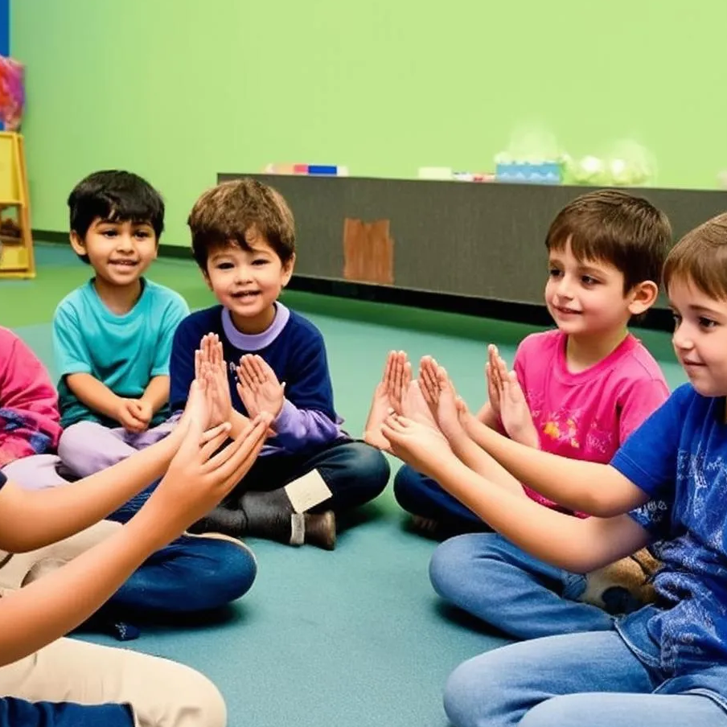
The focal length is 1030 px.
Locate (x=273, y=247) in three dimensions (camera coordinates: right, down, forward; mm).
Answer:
(-166, -213, 1894)

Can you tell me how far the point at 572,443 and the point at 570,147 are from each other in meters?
2.67

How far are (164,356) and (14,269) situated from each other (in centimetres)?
327

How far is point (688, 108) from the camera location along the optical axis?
3.78 metres

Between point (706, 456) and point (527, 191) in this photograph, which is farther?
point (527, 191)

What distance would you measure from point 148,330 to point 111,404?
0.67 ft

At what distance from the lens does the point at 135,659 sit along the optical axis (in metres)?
1.12

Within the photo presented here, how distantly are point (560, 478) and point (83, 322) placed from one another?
1.21 meters

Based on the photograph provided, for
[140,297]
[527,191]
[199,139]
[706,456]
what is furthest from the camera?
[199,139]

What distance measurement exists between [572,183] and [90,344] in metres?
2.16

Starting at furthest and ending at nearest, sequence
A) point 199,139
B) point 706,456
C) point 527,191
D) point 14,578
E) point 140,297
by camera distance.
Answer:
1. point 199,139
2. point 527,191
3. point 140,297
4. point 14,578
5. point 706,456

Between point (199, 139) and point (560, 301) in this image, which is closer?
point (560, 301)

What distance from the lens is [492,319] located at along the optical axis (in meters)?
4.31

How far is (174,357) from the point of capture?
1.93 m

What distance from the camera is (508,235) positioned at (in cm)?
370

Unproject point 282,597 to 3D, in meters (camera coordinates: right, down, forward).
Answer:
(-0.13, 0.37, 1.62)

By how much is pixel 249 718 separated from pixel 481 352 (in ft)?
8.10

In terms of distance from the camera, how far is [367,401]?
2.80 metres

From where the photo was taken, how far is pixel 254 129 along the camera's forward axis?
5303 millimetres

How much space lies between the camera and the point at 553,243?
5.49 ft

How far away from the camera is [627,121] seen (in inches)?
154

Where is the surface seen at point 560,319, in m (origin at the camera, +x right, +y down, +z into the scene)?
(0.31, -0.07, 1.64)
